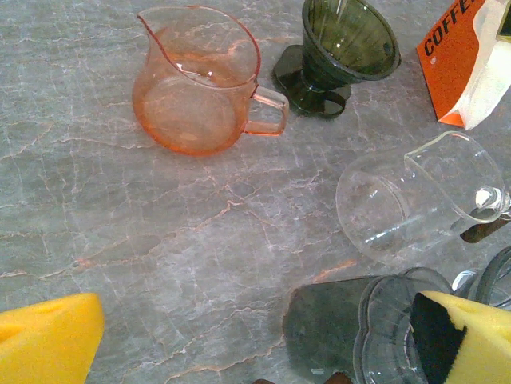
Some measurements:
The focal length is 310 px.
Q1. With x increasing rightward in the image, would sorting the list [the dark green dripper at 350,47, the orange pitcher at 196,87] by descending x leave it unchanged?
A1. yes

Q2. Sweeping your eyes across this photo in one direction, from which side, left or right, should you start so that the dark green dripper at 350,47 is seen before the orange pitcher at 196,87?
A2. right

